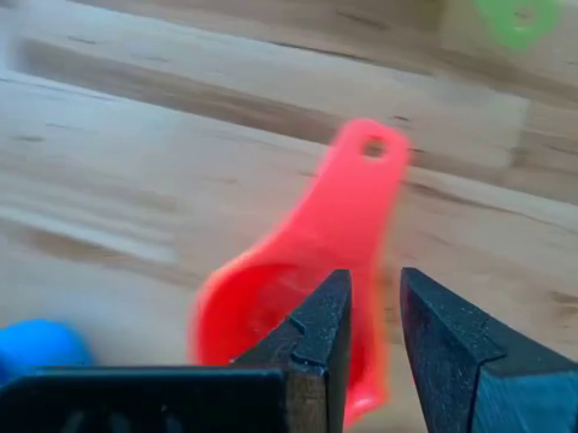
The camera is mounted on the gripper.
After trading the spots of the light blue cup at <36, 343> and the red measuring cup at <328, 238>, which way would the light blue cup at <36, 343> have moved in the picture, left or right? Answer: right
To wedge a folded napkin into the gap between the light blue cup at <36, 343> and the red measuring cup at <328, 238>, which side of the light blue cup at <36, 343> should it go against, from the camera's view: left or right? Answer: right
